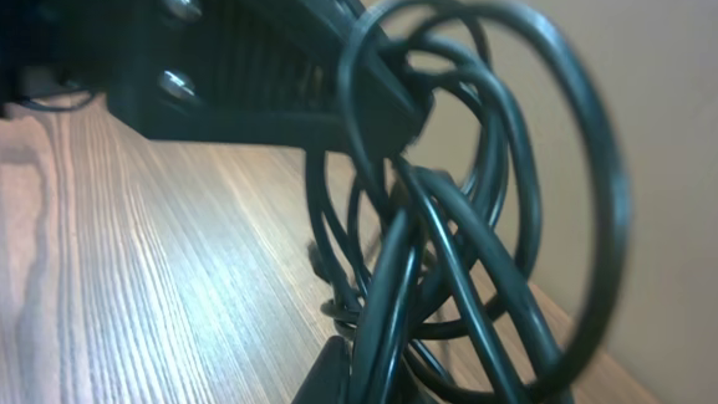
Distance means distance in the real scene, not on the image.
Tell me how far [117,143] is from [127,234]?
21.2 centimetres

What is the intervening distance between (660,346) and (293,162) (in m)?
0.631

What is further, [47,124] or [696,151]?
[47,124]

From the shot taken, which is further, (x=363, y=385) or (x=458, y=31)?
(x=458, y=31)

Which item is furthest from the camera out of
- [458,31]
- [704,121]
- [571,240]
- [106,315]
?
[458,31]

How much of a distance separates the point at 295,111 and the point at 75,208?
1.819ft

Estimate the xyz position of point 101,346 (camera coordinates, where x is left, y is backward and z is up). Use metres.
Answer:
(0.258, -0.402, -0.145)

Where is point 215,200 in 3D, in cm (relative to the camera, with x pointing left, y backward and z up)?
(21.5, -61.0, 0.2)

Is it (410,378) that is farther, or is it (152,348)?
(152,348)

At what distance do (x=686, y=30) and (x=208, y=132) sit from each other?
0.576 meters

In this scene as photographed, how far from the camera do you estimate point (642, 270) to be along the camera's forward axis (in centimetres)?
53.8

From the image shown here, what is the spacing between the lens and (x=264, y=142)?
0.111m

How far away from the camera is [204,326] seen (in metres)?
0.448

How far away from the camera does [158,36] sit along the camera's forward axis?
0.329 ft

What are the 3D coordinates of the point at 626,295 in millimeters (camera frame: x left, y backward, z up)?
(-379, -559, -132)

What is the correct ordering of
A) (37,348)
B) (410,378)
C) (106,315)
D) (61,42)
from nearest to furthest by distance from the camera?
(410,378)
(61,42)
(37,348)
(106,315)

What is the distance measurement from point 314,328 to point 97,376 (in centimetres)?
22.1

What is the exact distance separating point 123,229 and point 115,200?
60 millimetres

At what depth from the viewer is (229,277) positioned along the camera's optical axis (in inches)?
20.00

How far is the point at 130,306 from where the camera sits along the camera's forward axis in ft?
1.453

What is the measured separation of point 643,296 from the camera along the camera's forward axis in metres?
0.542

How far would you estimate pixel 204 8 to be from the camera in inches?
3.81

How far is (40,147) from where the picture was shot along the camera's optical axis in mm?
600
